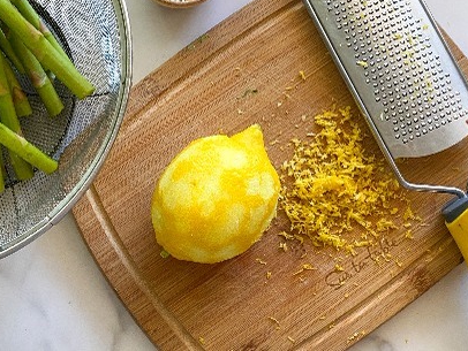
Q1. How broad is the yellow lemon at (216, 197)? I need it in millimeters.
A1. about 65 mm

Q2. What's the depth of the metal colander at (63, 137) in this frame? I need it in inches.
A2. about 28.3 in

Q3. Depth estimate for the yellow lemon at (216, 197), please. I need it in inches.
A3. about 27.2 in

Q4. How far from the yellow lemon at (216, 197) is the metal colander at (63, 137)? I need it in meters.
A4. about 0.096 m

